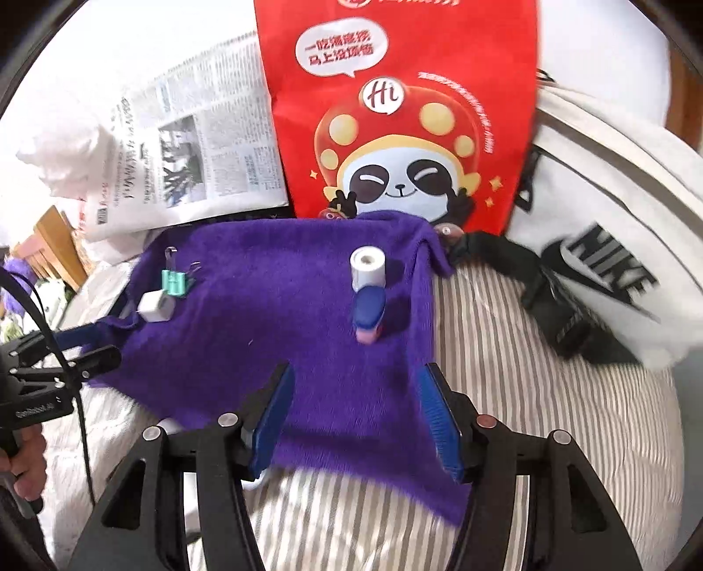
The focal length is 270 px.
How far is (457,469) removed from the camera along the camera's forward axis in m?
0.06

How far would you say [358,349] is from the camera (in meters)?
0.20

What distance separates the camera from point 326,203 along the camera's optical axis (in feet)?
0.85

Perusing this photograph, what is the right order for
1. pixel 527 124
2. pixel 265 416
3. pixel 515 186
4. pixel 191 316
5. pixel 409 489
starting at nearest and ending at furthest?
pixel 265 416
pixel 409 489
pixel 527 124
pixel 515 186
pixel 191 316

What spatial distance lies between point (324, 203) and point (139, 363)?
0.828 ft

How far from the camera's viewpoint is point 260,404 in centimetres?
8.2

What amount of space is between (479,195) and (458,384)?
6.66 inches

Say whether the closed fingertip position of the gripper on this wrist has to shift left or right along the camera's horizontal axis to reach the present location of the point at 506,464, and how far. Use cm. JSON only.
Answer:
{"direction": "right", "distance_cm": 3.9}

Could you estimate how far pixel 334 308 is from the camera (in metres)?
0.23

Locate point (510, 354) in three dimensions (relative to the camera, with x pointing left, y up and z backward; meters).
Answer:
(-0.125, -0.046, -0.193)

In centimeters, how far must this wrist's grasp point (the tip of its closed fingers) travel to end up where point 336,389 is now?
6.4

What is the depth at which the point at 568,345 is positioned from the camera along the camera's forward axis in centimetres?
17.3

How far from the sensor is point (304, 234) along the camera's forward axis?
10.36 inches

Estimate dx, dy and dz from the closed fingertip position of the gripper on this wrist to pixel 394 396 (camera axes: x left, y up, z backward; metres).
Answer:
(-0.025, -0.031, -0.048)

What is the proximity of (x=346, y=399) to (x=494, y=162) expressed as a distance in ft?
0.75

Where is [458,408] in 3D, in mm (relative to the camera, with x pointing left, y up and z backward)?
(-34, -37, -81)

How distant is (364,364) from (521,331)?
14.1cm

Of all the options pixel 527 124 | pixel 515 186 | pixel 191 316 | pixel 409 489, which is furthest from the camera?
pixel 191 316

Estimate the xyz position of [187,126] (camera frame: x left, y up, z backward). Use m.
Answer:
(0.183, 0.185, -0.205)

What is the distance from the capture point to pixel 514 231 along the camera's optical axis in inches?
9.43

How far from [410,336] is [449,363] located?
39 mm

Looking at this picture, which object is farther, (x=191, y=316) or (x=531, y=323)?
(x=191, y=316)

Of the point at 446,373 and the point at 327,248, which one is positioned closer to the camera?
the point at 446,373

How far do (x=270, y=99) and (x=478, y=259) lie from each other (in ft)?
0.85

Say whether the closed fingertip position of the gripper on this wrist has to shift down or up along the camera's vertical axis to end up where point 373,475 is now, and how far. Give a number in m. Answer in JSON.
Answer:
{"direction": "down", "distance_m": 0.075}

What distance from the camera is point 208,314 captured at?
23.5 centimetres

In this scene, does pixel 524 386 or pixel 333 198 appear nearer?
pixel 524 386
